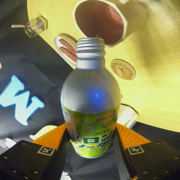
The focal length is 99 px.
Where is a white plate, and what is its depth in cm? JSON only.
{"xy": [58, 45], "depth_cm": 46.2}
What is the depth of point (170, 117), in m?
0.317
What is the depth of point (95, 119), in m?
0.084
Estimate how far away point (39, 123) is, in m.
0.621
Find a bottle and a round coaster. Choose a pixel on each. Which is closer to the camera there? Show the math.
Bottle: pixel (91, 102), depth ≈ 7.9 cm
Round coaster: pixel (122, 69), depth ≈ 31.5 cm
Compare the depths: 7.9 < 31.5
Closer to the camera: bottle
